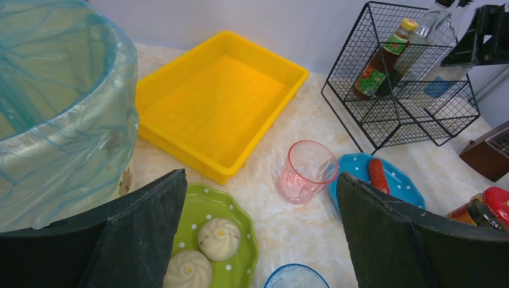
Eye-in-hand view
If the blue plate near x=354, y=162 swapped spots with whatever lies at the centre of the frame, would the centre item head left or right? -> right
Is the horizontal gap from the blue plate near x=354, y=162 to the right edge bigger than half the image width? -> no
